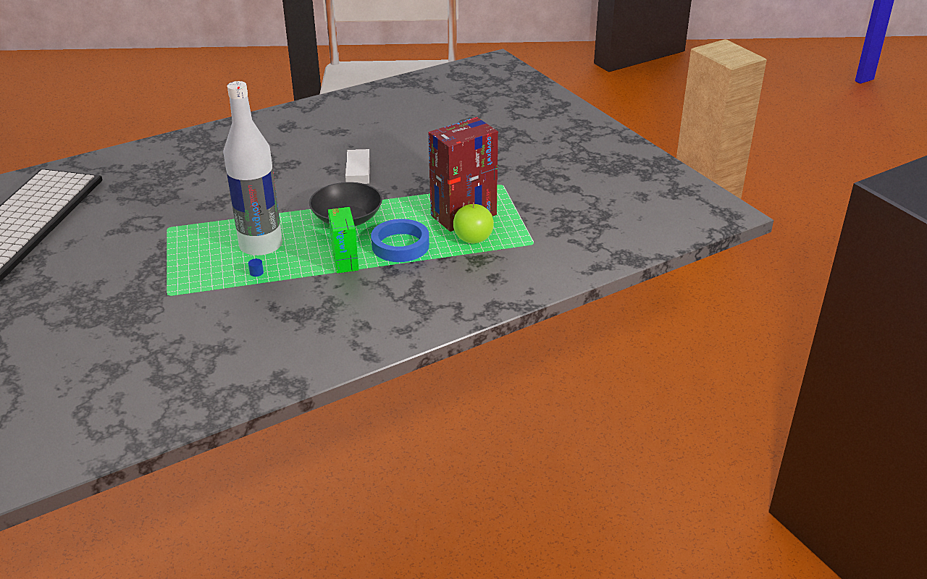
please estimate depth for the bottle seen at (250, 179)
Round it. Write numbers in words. one hundred sixty-five centimetres
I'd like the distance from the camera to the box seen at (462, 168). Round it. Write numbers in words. one hundred seventy-three centimetres
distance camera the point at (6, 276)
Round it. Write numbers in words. one hundred sixty-nine centimetres
